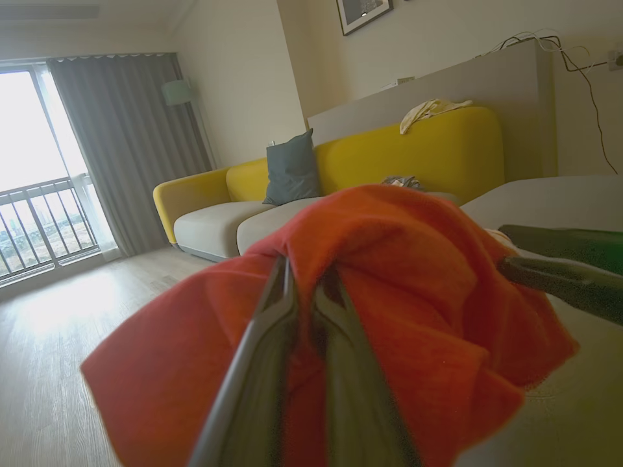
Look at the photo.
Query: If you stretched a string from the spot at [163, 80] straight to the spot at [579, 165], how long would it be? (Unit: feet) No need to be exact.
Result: 12 feet.
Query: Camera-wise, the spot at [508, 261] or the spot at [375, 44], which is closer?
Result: The spot at [508, 261].
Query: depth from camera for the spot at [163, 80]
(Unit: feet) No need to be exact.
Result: 10 feet.
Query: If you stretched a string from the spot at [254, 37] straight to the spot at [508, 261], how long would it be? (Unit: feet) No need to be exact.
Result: 9 feet.
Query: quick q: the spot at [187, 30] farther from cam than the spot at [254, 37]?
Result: Yes.
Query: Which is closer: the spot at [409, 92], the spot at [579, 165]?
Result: The spot at [579, 165].
